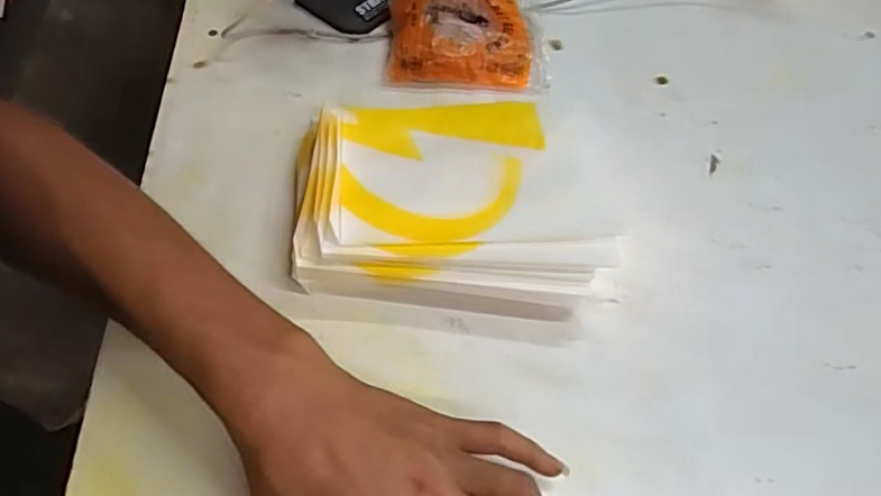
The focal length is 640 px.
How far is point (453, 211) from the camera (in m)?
0.40
